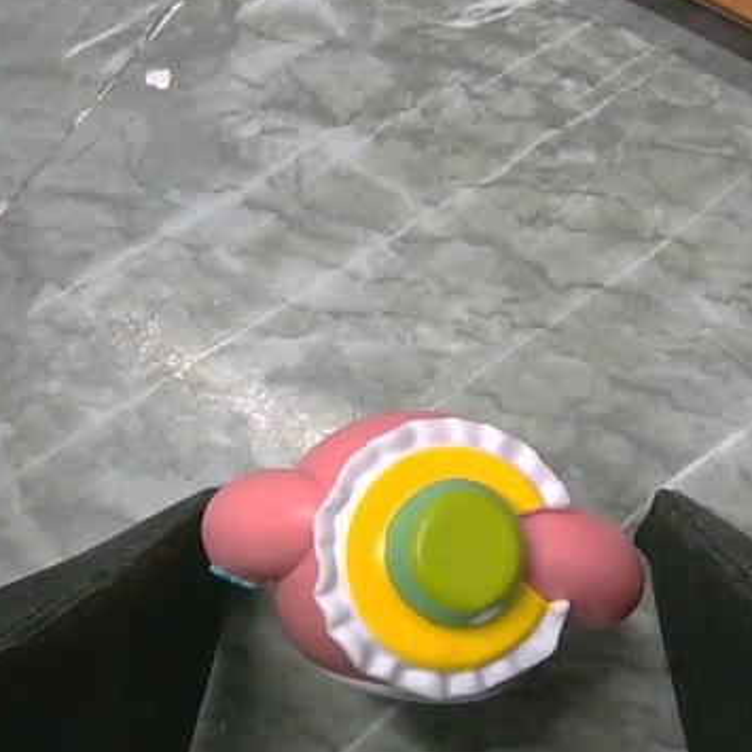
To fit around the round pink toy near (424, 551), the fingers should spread 4.1cm.
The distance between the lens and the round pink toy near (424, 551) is 9.6cm.
